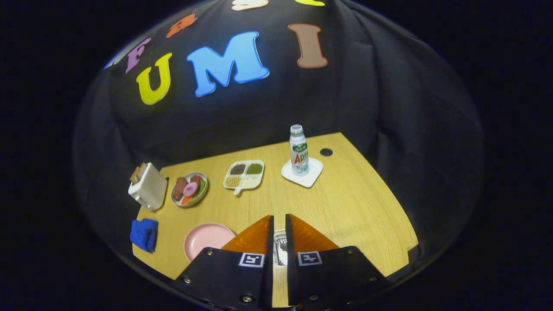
How much more distant from the viewpoint is the spot at pixel 179,98 than the spot at pixel 392,201? Roughly is fine. Don't use digits.
six inches

How much more distant from the viewpoint is the spot at pixel 326,111 than the bottle near 299,150? Roughly is fine. Don't use digits.
seven inches

How much more distant from the viewpoint is the divided tray near 243,174 than the white coaster near 312,177? Roughly is fine. Don't use digits.
three inches

How much more distant from the viewpoint is the spot at pixel 168,144 than the spot at pixel 322,202? Roughly is fine. Don't use digits.
ten inches

Depth reading at the spot at pixel 360,193? Roughly is fine. Don't use digits.
fifteen inches

For the log: distance between the divided tray near 243,174 and the bottle near 299,150? Roughly is fine. Don't use digits.
ten inches

From this vantage point, how far off is the spot at pixel 319,58? Roughly is fine. Don't use digits.
seventeen inches

Can you measure the white coaster near 312,177 to the spot at pixel 326,111? Roughly is fine. Don't use digits.
fifteen inches

